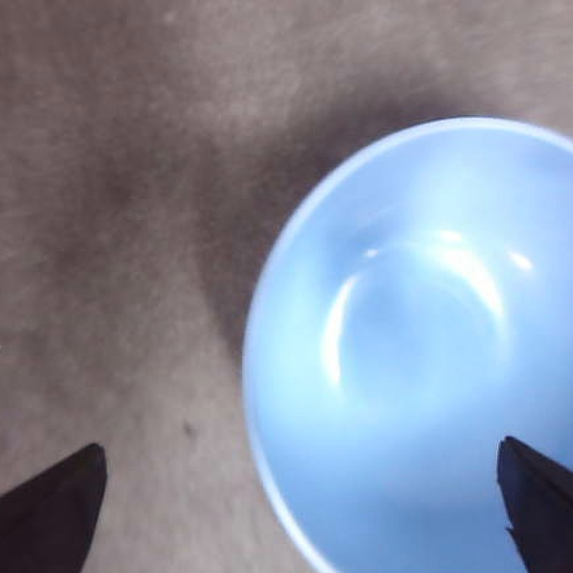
The left/right displacement of the blue bowl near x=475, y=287 relative to the tool tip is 5.9 cm right.
Along where the gripper points, the separation between its tips and the blue bowl is 9.3 cm.
